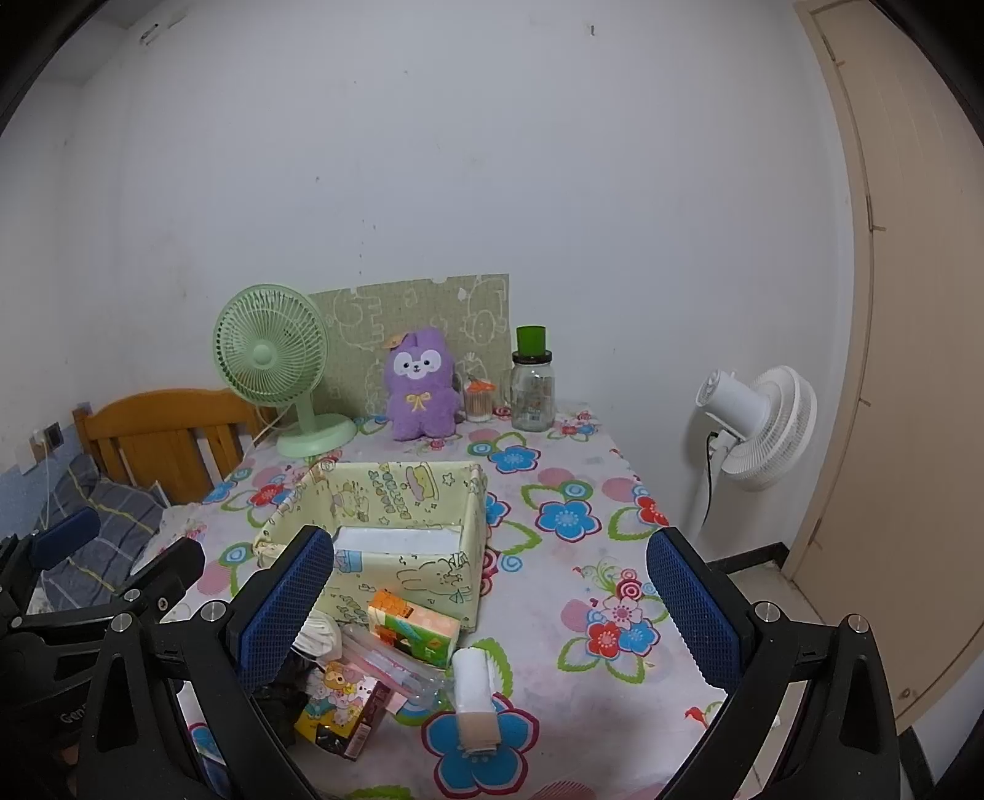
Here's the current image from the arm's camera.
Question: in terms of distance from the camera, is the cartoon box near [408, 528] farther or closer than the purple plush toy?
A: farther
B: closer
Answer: B

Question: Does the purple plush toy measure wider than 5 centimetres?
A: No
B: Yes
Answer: B

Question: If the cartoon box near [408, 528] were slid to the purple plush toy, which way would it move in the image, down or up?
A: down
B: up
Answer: B

